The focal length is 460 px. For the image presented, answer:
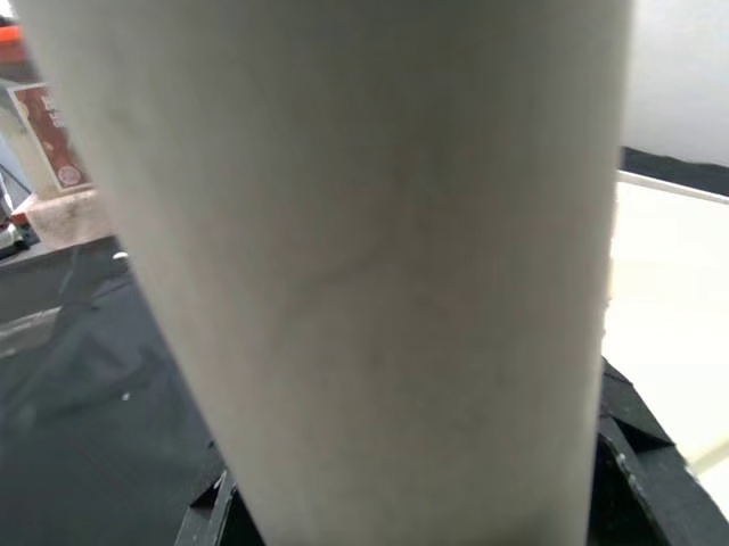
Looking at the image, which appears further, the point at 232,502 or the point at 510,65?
the point at 232,502

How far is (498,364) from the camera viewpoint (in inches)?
2.01

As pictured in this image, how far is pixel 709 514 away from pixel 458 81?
6.0cm

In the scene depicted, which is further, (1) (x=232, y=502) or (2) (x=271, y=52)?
(1) (x=232, y=502)

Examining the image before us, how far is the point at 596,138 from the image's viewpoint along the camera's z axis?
0.045m

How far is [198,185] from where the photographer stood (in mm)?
42

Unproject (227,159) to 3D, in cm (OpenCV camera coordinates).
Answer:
(-1.2, -1.0, 4.1)

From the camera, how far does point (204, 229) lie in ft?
0.146

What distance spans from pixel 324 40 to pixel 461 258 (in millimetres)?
23

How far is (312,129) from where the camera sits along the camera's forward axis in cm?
3.9

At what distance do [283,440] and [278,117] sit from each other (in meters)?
0.038

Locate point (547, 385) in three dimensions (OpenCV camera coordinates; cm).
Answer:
(2.2, 1.4, 5.5)

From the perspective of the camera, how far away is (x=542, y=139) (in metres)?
0.042

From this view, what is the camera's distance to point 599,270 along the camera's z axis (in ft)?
0.175

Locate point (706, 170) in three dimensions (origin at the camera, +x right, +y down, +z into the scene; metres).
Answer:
(0.324, -0.094, 0.439)

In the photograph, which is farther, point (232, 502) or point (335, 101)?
point (232, 502)

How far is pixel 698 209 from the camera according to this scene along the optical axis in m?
0.360

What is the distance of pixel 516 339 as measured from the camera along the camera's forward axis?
50 millimetres

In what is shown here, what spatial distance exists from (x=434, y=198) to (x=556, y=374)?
0.028 metres

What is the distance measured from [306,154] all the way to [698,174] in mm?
505
